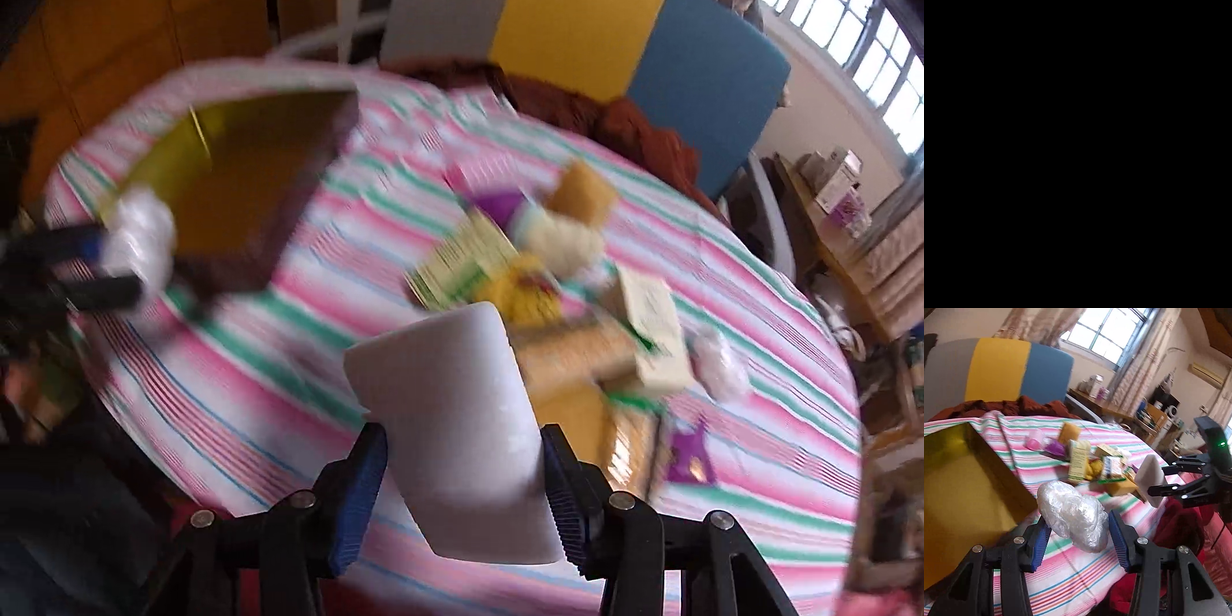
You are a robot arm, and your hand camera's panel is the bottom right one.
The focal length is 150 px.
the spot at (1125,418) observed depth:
1.24 m.
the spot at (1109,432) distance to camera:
0.70 m.
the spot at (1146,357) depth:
1.24 m.
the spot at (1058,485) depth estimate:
0.11 m.
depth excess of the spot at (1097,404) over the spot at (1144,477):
0.89 m.
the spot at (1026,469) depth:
0.29 m.
